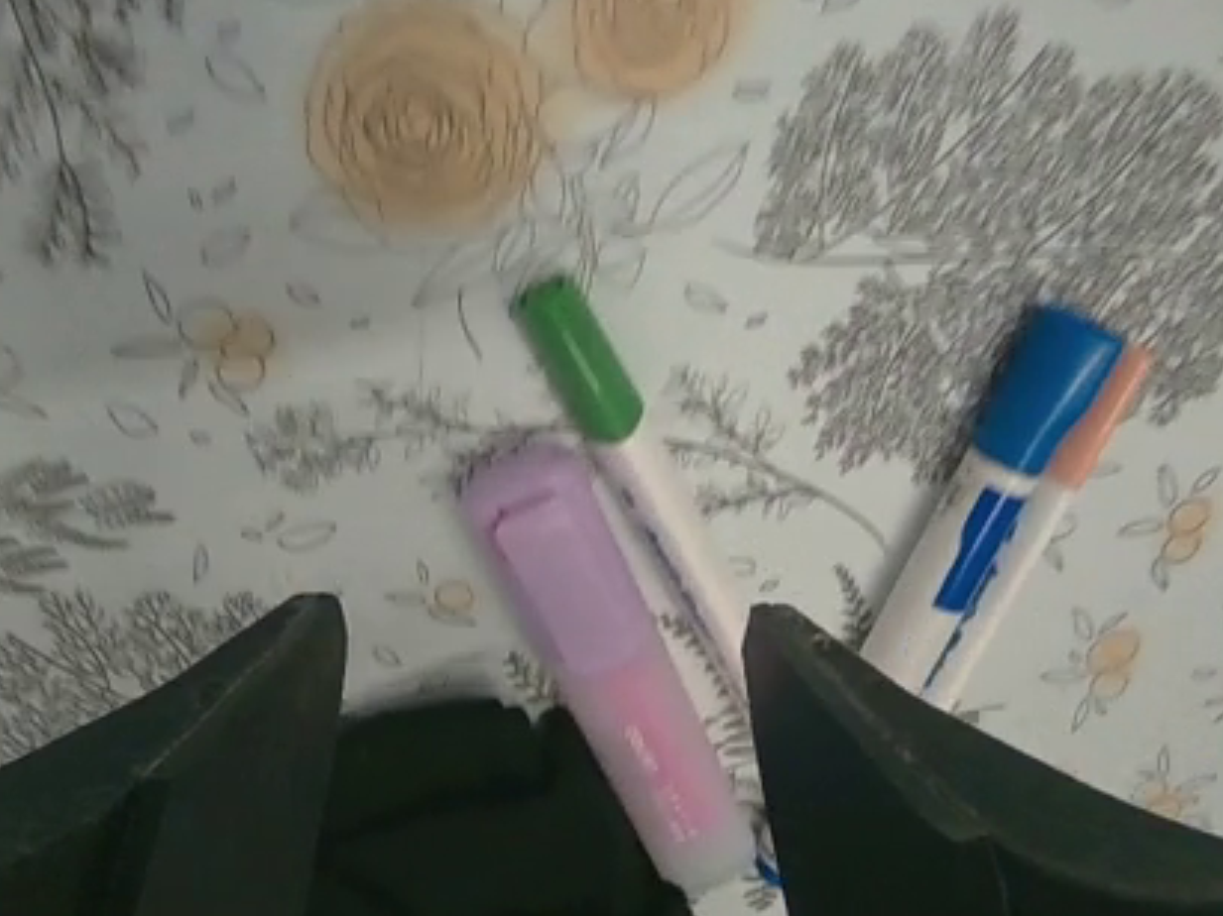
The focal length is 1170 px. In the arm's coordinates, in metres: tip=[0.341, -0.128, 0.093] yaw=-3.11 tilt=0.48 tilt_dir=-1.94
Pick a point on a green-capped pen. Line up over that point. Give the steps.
Green-capped pen: pixel (587, 364)
Going straight down, the gripper lands at: (464, 408)
Gap right in the image: about 0.021 m
Gap up in the image: about 0.010 m
Image right, in the arm's axes = (cos(yaw), sin(yaw)) = (cos(-3.11), sin(-3.11)) = (-1.000, -0.032)
Image up, in the arm's axes = (-sin(yaw), cos(yaw)) = (0.032, -1.000)
Move = gap right * image right + gap up * image up = 0.021 * (-1.000, -0.032) + 0.010 * (0.032, -1.000) = (-0.021, -0.011) m
New position = tip + move = (0.341, -0.128) + (-0.021, -0.011) = (0.320, -0.139) m
Distance to move = sqrt((-0.021)^2 + (-0.011)^2) = 0.024 m
Already lined up (within 0.02 m)? 0.024 >= 0.02, so no
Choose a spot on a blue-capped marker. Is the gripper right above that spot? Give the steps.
Blue-capped marker: pixel (1016, 459)
Going straight down, the gripper lands at: (464, 408)
Gap right in the image: about 0.106 m
Gap up in the image: about -0.012 m
Image right, in the arm's axes = (cos(yaw), sin(yaw)) = (cos(-3.11), sin(-3.11)) = (-1.000, -0.032)
Image up, in the arm's axes = (-sin(yaw), cos(yaw)) = (0.032, -1.000)
Move = gap right * image right + gap up * image up = 0.106 * (-1.000, -0.032) + (-0.012) * (0.032, -1.000) = (-0.106, 0.009) m
New position = tip + move = (0.341, -0.128) + (-0.106, 0.009) = (0.235, -0.119) m
Distance to move = sqrt((-0.106)^2 + 0.009^2) = 0.106 m
Lined up (within 0.02 m)? 0.106 >= 0.02, so no
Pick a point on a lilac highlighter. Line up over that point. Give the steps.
Lilac highlighter: pixel (605, 688)
Going straight down, the gripper lands at: (464, 408)
Gap right in the image: about 0.025 m
Gap up in the image: about -0.056 m
Image right, in the arm's axes = (cos(yaw), sin(yaw)) = (cos(-3.11), sin(-3.11)) = (-1.000, -0.032)
Image up, in the arm's axes = (-sin(yaw), cos(yaw)) = (0.032, -1.000)
Move = gap right * image right + gap up * image up = 0.025 * (-1.000, -0.032) + (-0.056) * (0.032, -1.000) = (-0.027, 0.055) m
New position = tip + move = (0.341, -0.128) + (-0.027, 0.055) = (0.314, -0.073) m
Distance to move = sqrt((-0.027)^2 + 0.055^2) = 0.061 m
Already lined up (within 0.02 m)? 0.061 >= 0.02, so no
